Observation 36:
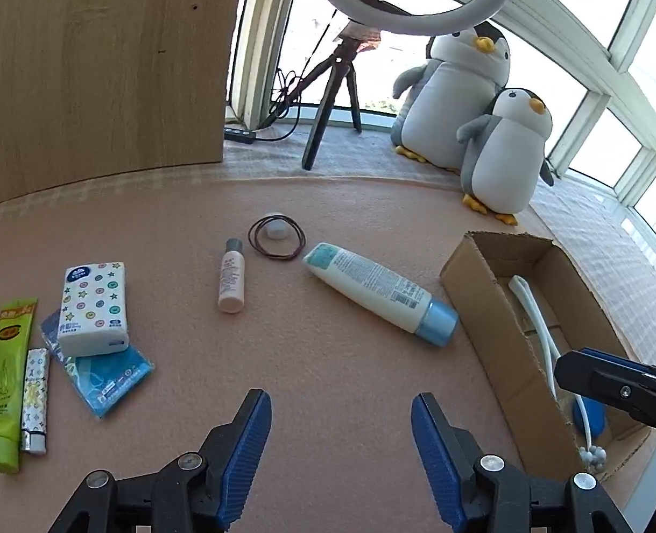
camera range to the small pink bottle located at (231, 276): 26 centimetres.
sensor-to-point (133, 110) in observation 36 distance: 33 centimetres.
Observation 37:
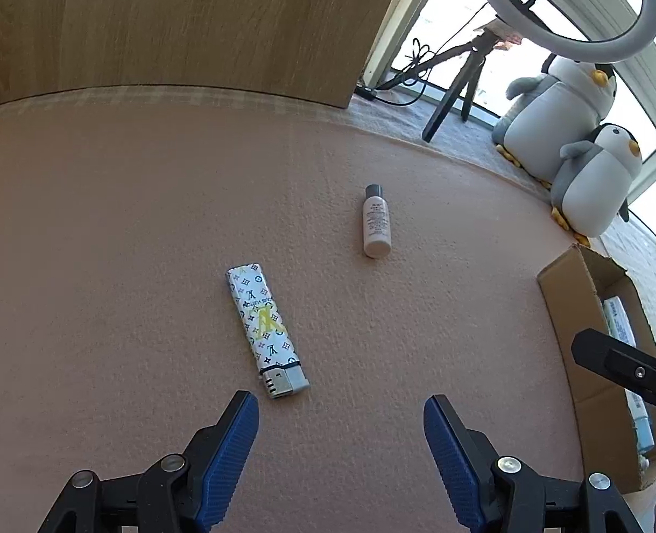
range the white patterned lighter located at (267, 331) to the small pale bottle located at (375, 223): 12 centimetres.
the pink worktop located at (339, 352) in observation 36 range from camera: 26 centimetres.
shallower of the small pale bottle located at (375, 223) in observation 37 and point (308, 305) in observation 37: Point (308, 305) in observation 37.
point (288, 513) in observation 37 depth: 14 centimetres.
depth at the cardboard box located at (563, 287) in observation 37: 29 centimetres.
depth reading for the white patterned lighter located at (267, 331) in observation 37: 18 centimetres.
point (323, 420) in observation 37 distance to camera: 17 centimetres.
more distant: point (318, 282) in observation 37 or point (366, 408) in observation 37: Point (318, 282) in observation 37.
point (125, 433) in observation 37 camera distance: 13 centimetres.
